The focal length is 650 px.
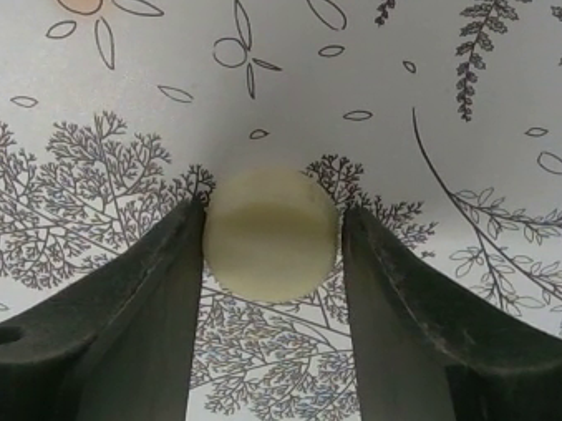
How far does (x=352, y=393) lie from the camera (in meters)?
0.186

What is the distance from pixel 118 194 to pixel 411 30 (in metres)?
0.075

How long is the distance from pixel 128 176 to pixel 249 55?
0.135ft

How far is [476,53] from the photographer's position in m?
0.126

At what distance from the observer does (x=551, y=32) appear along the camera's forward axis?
0.402 feet

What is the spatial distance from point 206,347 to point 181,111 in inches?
2.77

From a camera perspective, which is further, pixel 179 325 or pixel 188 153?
pixel 188 153

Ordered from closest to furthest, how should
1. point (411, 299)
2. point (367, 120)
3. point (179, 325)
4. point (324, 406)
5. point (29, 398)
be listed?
point (29, 398), point (411, 299), point (179, 325), point (367, 120), point (324, 406)

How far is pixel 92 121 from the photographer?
0.139 meters

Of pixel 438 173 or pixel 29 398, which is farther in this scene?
pixel 438 173

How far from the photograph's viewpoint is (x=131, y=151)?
0.144m

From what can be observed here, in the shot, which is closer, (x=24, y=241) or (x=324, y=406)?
(x=24, y=241)

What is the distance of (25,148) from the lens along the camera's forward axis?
144 mm

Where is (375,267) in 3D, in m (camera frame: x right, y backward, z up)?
(0.015, -0.106, -0.009)

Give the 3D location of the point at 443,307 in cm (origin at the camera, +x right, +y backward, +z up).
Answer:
(2.2, -8.9, -1.3)

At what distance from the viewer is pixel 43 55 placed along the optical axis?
0.430ft

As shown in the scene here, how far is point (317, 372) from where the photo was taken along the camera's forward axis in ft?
0.595

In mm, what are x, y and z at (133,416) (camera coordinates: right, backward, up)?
(-18, -82, -25)

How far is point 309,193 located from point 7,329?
0.076m

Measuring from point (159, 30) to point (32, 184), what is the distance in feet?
0.166

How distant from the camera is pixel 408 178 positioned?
0.144m

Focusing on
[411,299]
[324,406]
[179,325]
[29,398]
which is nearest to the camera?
[29,398]

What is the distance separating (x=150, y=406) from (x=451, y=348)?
0.043 metres
